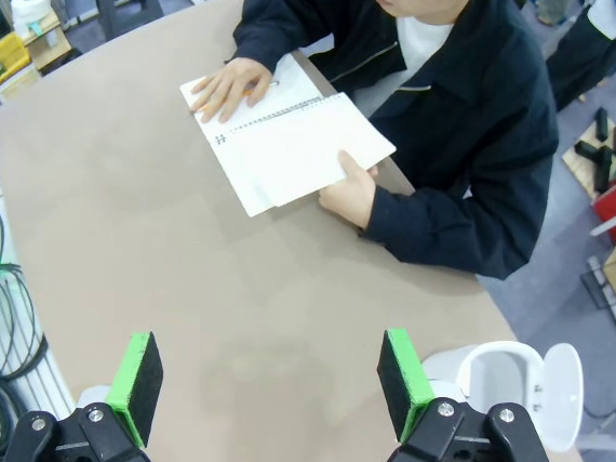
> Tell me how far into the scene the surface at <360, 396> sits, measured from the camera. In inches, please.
The camera is 19.0 in from the surface at <360, 396>.
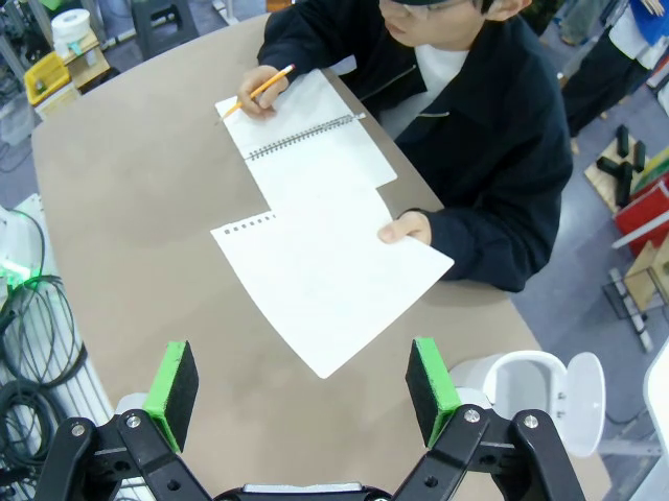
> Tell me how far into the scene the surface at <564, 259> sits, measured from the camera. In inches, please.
The camera is 62.1 in from the surface at <564, 259>.
